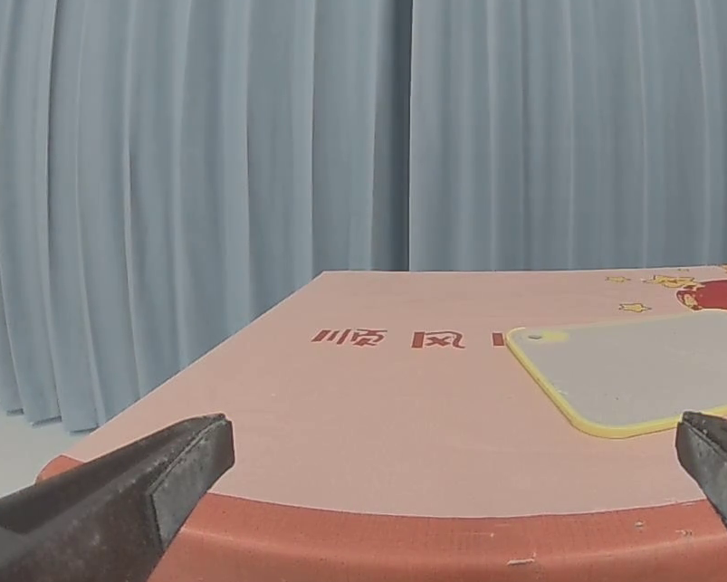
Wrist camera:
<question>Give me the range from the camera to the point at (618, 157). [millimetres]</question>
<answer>about 1058 millimetres</answer>
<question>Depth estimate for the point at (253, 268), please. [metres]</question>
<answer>about 1.337 metres</answer>
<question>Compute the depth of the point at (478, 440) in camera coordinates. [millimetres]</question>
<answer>about 265 millimetres</answer>
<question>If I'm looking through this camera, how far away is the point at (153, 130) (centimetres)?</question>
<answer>about 131.8 centimetres</answer>
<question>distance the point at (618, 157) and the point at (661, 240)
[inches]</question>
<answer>about 9.9 inches</answer>
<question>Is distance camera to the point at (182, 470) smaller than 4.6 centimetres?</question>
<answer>no</answer>
